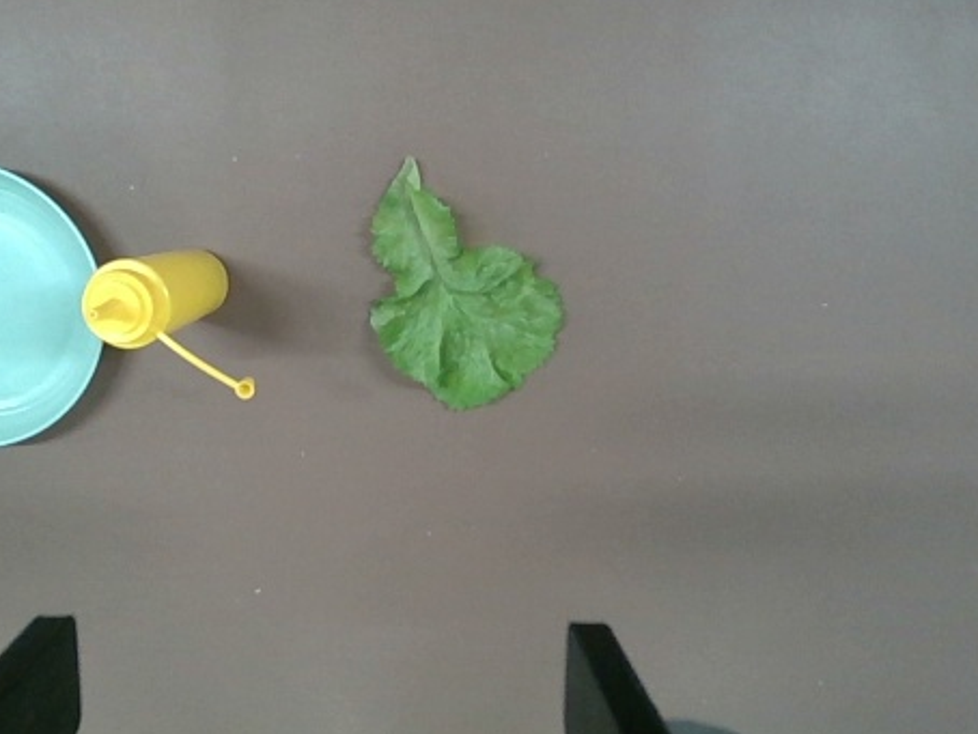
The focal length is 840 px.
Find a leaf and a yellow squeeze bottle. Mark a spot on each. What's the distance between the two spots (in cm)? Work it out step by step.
Leaf: pixel (468, 323), depth ≈ 56.7 cm
Yellow squeeze bottle: pixel (136, 300), depth ≈ 42.8 cm
Gap across the image ≈ 18.4 cm
Depth gap = 56.7 - 42.8 = 13.9 cm
Total distance = √(gap across the image² + depth gap²) = √(18.4² + 13.9²) = 23.1 cm
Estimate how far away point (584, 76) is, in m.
0.54
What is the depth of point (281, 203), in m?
0.57
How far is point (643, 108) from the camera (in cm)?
54.5
